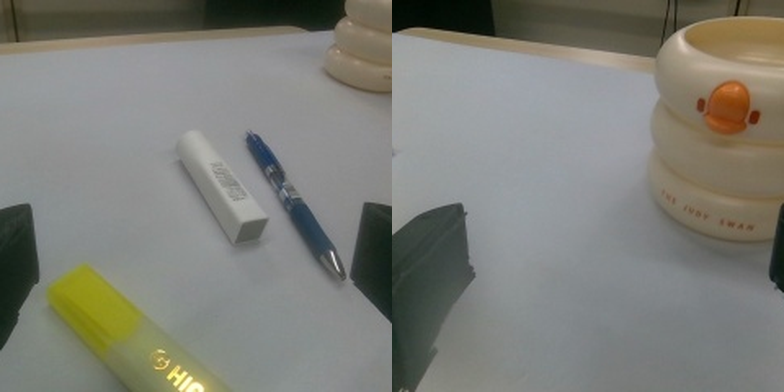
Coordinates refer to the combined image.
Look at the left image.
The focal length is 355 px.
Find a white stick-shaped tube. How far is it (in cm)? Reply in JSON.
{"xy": [223, 186], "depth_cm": 21.0}
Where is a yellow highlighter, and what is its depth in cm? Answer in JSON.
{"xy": [141, 350], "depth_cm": 13.5}
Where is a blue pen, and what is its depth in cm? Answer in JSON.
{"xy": [291, 200], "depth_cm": 22.6}
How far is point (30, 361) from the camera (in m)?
0.141
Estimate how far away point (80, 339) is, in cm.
15.0
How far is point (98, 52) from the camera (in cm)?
41.4
